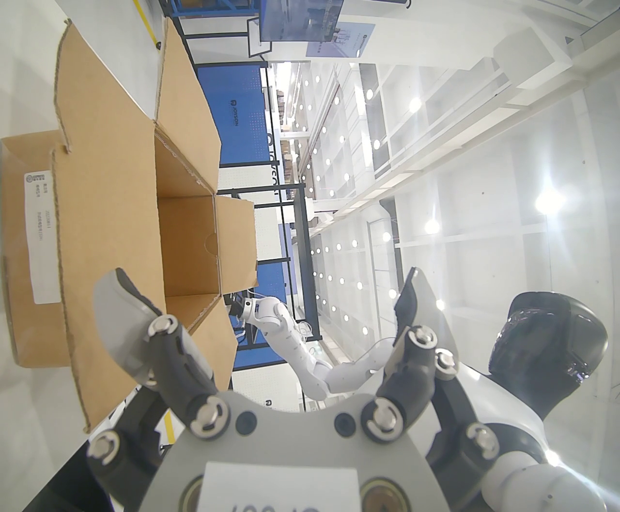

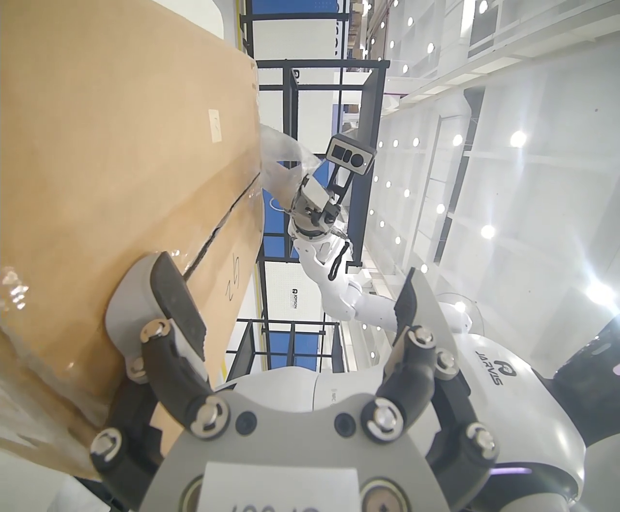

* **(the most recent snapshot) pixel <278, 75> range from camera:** 2.52 m.
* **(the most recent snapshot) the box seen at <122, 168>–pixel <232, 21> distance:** 3.14 m.
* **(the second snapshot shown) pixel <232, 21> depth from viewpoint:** 2.13 m.
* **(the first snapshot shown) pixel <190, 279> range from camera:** 0.52 m.
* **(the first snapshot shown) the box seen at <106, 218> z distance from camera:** 0.14 m.
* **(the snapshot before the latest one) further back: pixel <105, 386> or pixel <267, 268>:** Pixel <267, 268>.
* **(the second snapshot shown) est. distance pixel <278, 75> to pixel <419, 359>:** 3.23 m.
